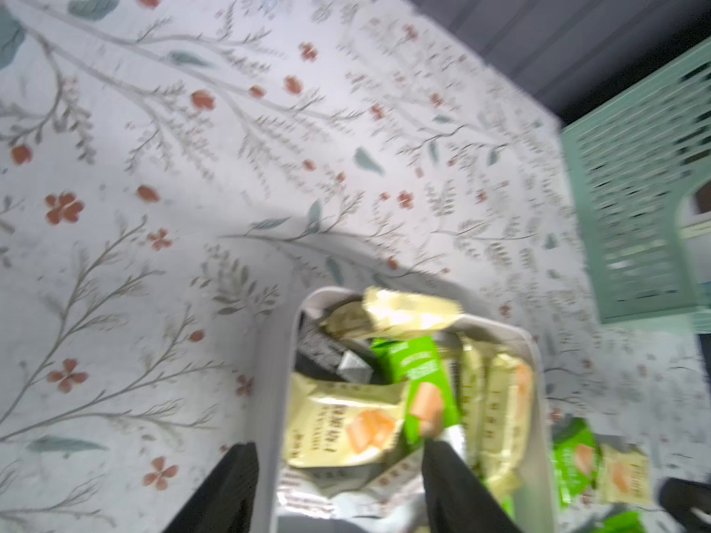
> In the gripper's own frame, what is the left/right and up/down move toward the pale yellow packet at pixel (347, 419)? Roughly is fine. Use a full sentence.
The in-plane displacement from the gripper axis to the pale yellow packet at pixel (347, 419) amounts to 1 cm right and 5 cm down.
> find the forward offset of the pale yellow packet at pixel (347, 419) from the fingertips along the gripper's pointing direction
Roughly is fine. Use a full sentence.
Ignoring sideways offset, the pale yellow packet at pixel (347, 419) is ahead of the fingertips along the gripper's pointing direction by 6 cm.
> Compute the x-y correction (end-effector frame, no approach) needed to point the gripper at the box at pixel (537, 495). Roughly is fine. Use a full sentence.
For a straight-on approach to the box, shift the end effector 13 cm right and 12 cm down.
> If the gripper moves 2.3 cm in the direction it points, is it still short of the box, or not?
yes
